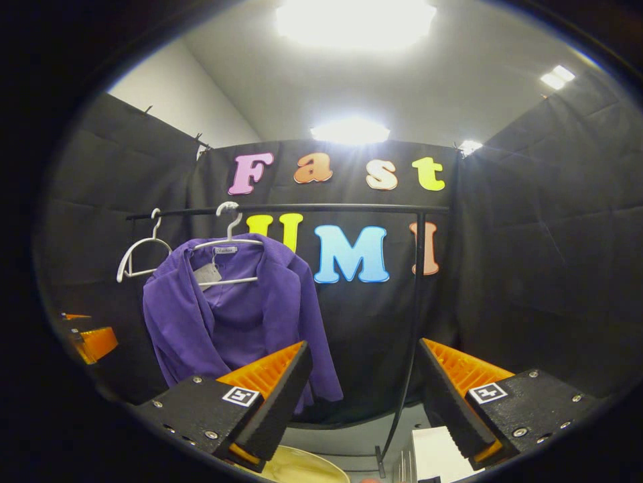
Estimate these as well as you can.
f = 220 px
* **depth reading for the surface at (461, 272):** 0.943 m
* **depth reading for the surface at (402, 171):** 1.131 m
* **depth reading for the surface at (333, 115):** 2.127 m
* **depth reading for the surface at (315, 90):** 1.674 m
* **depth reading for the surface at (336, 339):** 0.965 m
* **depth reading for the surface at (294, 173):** 1.203 m
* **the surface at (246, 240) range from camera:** 0.454 m
